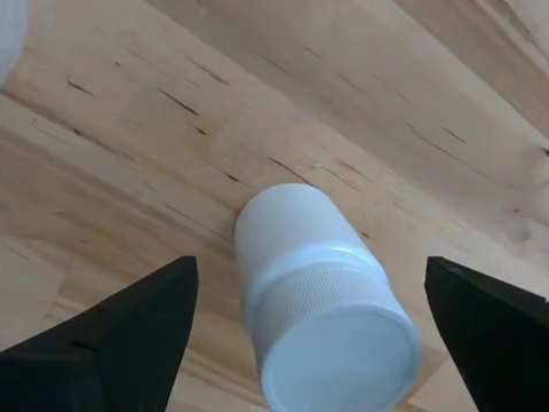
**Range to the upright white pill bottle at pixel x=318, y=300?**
7.3 cm

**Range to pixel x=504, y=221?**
15.5 cm

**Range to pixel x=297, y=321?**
7.1 cm

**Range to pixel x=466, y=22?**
12.3 cm

